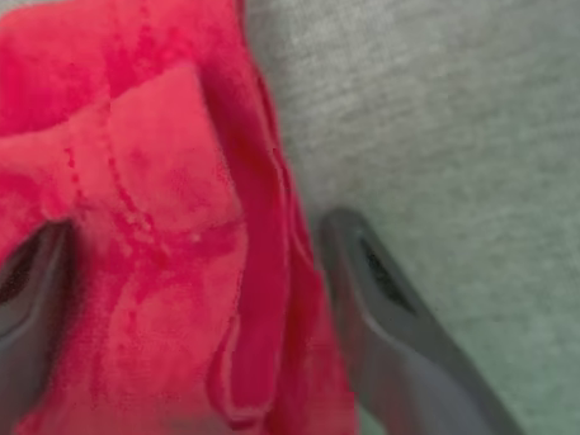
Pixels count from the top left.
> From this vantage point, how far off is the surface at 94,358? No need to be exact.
Looks like 9cm.
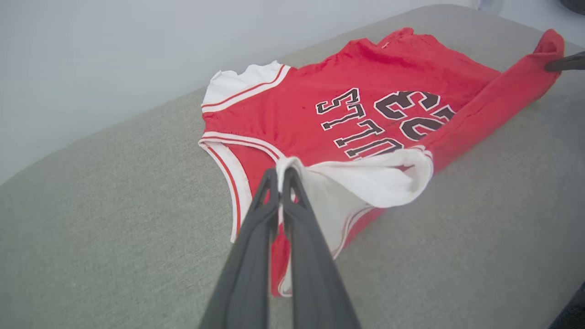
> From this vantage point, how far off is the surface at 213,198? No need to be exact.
Looks like 25cm.
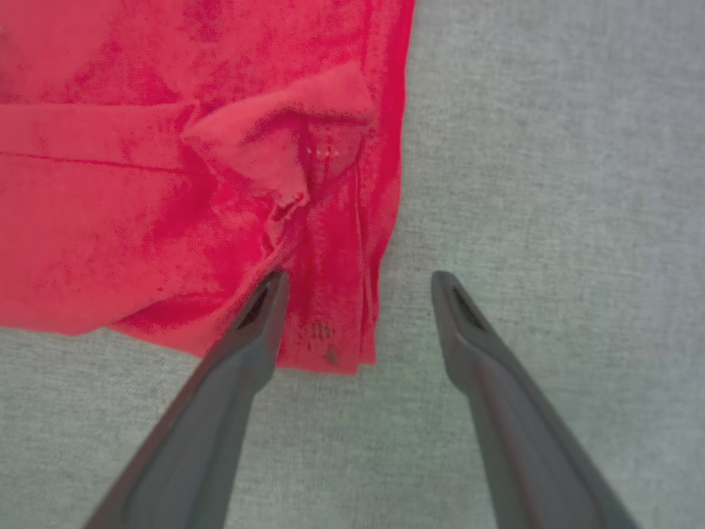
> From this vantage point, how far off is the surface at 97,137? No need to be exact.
Looks like 10cm.
